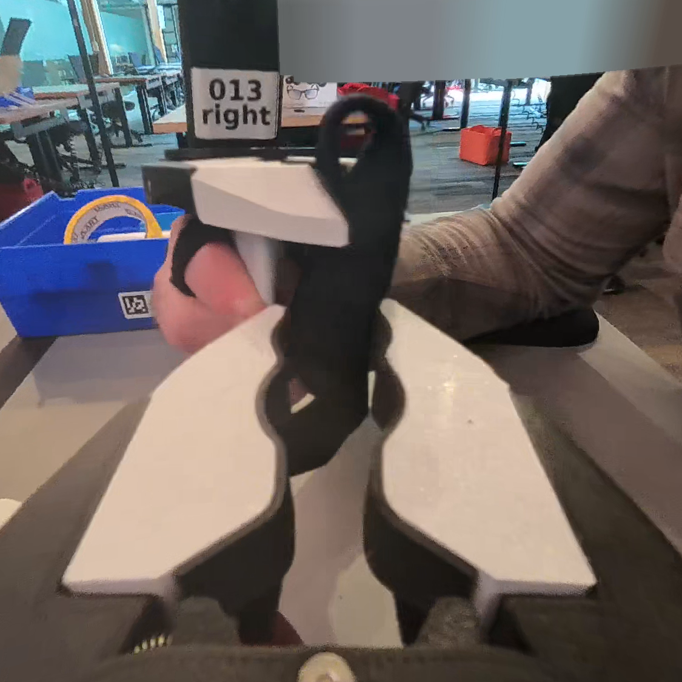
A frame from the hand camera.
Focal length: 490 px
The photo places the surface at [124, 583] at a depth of 2.4 inches.
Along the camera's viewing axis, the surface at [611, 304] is 84.8 inches out.
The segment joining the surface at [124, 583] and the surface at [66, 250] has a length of 18.2 inches.
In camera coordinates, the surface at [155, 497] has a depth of 2.8 inches.
